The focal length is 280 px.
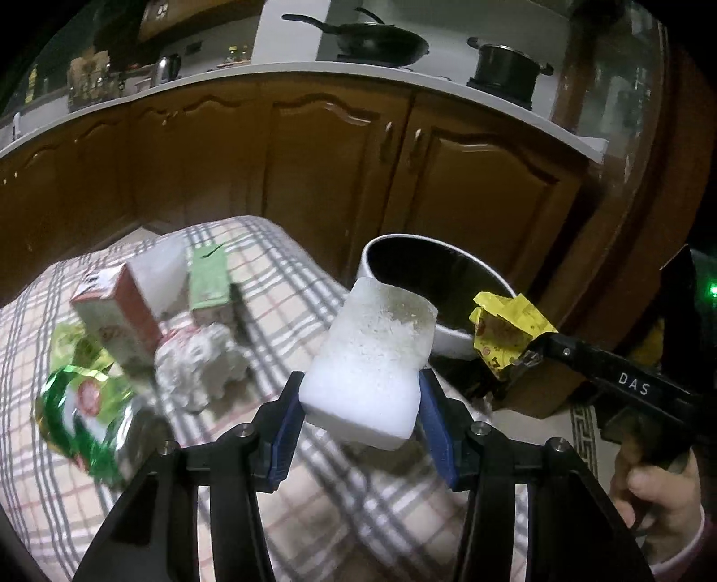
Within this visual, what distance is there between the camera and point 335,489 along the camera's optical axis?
14.7 cm

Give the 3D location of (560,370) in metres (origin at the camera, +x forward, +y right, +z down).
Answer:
(0.689, 0.602, 0.188)

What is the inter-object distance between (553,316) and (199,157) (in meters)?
1.234

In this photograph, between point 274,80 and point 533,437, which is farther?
point 533,437

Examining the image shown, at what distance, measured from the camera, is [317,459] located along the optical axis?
16.1 centimetres

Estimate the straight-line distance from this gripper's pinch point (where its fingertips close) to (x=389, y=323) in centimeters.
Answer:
3.1

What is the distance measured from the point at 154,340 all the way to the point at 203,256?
0.093 meters

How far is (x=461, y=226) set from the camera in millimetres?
678

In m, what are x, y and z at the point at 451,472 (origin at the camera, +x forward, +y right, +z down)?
(0.066, 0.025, 0.045)

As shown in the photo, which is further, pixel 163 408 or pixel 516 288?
pixel 516 288

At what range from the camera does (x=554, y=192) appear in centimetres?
53.7

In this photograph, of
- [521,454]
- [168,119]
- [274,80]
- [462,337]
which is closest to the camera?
[521,454]

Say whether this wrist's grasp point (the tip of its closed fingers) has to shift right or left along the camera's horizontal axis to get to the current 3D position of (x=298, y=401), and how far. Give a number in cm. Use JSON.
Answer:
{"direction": "left", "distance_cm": 2.5}

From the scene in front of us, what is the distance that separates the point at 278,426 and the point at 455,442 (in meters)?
0.055

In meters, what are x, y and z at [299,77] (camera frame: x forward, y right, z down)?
(0.534, -0.167, -0.609)

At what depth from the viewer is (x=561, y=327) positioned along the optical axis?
2.005 ft

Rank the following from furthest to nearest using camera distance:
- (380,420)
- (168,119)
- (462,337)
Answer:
(168,119) > (462,337) > (380,420)

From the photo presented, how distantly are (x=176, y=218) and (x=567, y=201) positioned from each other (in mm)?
1405

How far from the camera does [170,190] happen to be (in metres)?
0.890

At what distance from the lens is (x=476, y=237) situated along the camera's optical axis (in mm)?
684

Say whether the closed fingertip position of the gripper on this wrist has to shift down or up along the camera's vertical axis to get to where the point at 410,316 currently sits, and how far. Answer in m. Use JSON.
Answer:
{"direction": "up", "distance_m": 0.031}

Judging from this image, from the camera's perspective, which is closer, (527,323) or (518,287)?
(527,323)

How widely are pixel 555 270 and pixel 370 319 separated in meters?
0.848

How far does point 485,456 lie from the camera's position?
0.208ft

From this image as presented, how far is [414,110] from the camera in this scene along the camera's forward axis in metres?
0.531

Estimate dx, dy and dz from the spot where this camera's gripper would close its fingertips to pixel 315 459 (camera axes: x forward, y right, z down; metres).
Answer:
(0.030, -0.031, 0.062)

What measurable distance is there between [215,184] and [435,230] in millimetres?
754
